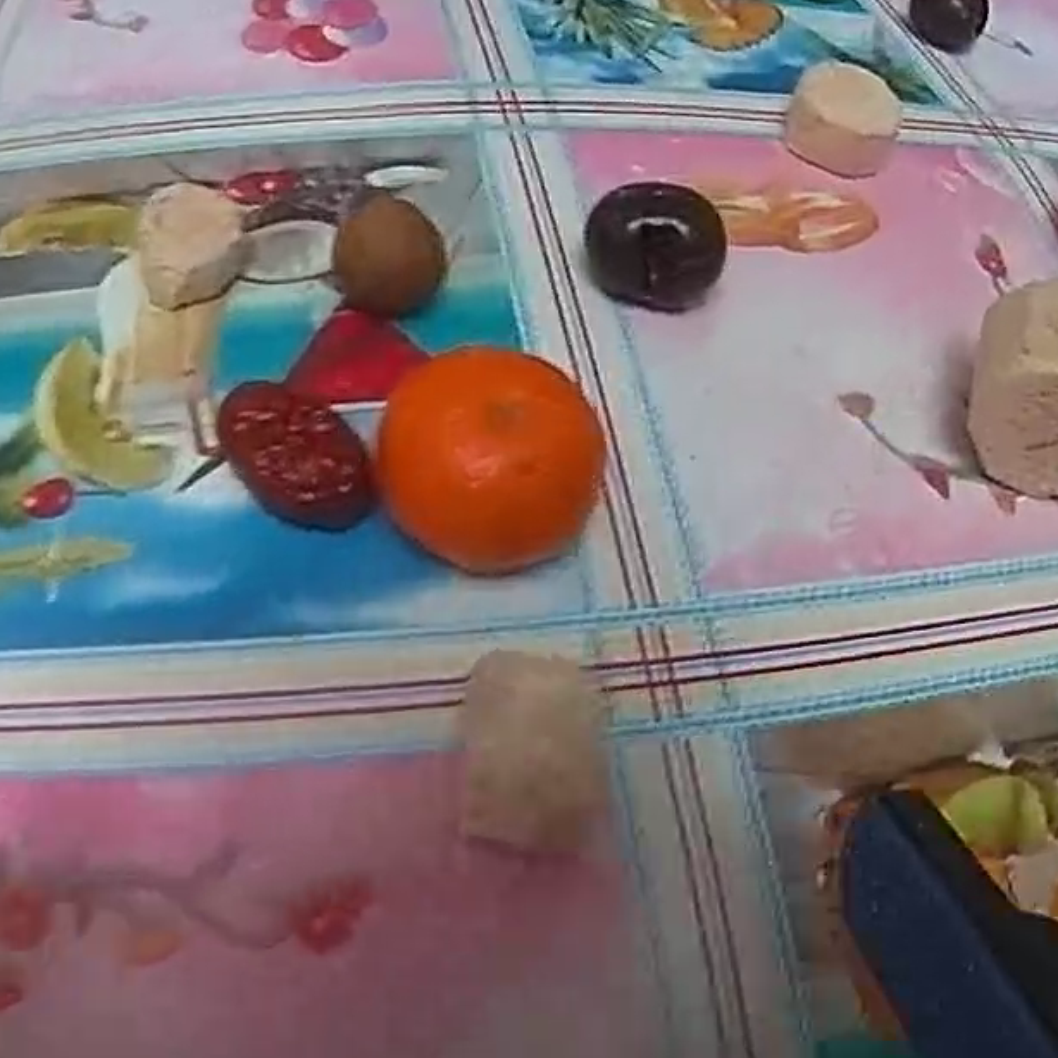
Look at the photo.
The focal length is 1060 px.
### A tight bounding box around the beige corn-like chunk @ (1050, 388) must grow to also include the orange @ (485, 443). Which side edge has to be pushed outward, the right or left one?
Left

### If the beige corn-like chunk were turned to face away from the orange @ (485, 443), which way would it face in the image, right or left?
Right

